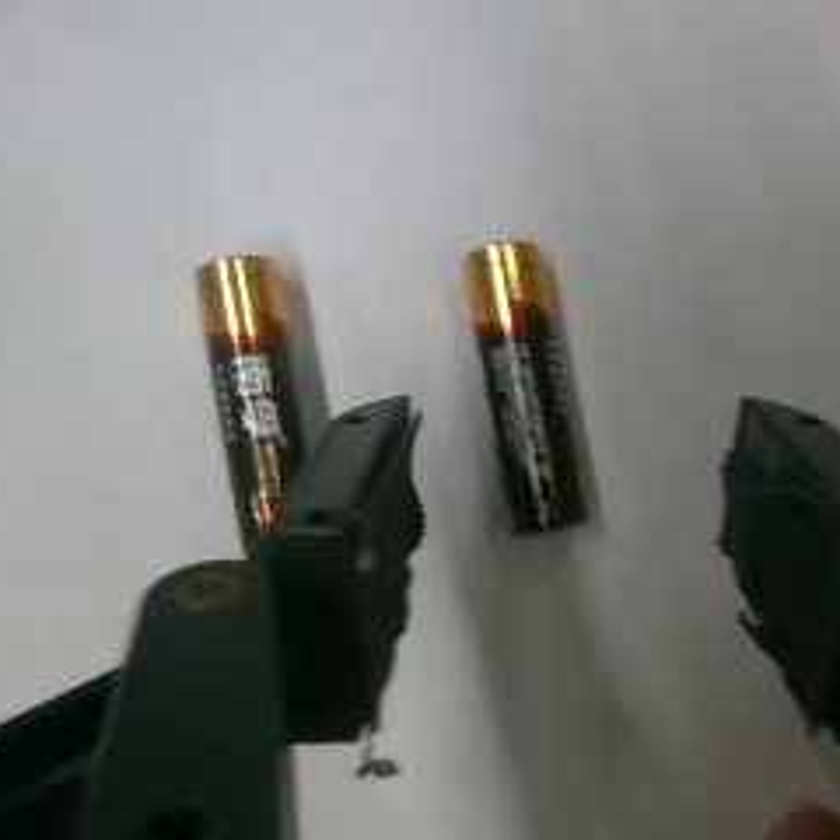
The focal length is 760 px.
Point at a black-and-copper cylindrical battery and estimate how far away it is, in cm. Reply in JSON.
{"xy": [505, 274], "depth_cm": 13.2}
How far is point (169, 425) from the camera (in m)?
0.138
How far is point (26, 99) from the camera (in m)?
0.143
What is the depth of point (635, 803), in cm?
13.3
